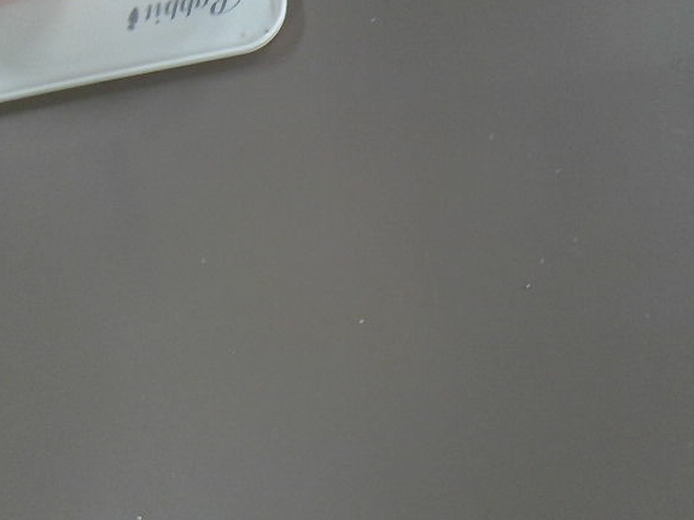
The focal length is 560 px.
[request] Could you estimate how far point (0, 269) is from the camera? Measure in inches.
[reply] 14.9
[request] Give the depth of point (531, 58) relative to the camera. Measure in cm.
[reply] 36.9
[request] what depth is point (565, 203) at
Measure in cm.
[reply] 36.2
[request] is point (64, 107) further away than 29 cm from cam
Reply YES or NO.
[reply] YES.
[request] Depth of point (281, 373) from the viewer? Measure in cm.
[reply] 36.3
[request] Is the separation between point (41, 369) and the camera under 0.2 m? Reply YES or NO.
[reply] NO.
